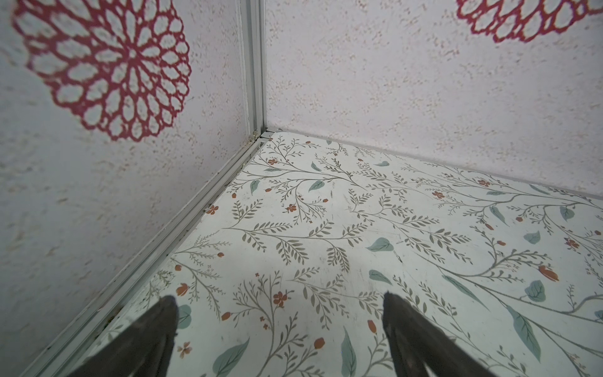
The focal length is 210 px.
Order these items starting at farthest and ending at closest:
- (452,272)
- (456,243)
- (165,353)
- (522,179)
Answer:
(522,179) → (456,243) → (452,272) → (165,353)

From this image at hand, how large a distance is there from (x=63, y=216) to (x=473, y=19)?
1.790 feet

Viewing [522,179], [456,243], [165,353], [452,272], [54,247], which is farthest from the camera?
[522,179]

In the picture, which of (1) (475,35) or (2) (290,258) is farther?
(1) (475,35)

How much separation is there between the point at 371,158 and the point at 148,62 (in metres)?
0.353

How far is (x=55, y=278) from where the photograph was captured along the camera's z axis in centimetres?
20.5

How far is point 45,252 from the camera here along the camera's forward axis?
0.636 feet

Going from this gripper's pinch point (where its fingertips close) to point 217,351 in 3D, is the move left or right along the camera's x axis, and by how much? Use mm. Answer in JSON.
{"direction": "left", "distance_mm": 54}

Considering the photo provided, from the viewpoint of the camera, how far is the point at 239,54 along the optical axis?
398 mm

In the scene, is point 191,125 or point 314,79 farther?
point 314,79

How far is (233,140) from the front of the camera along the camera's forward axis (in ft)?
1.464

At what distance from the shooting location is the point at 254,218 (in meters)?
0.275

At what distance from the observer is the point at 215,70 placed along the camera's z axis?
0.347 metres

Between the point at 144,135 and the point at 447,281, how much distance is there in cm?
37.4

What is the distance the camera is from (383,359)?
171mm

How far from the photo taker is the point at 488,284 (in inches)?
8.54

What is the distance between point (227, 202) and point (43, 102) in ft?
0.626

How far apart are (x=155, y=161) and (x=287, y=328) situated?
24.8 centimetres

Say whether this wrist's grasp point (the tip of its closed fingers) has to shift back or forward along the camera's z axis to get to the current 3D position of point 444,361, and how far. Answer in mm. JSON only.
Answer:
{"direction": "back", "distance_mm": 31}

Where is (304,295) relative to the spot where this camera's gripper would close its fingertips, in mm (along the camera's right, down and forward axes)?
(21, 48, 112)

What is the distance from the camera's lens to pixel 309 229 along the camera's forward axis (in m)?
0.264

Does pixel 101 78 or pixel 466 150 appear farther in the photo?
pixel 466 150

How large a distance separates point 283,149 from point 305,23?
20.8 cm

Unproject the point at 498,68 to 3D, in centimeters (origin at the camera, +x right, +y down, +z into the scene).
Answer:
(32.2, -16.5, 31.4)

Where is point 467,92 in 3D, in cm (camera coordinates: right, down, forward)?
(30.0, -14.3, 34.2)

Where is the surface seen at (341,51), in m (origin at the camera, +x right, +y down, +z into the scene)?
(0.102, -0.226, 0.373)

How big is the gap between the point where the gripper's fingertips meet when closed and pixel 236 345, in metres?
0.116
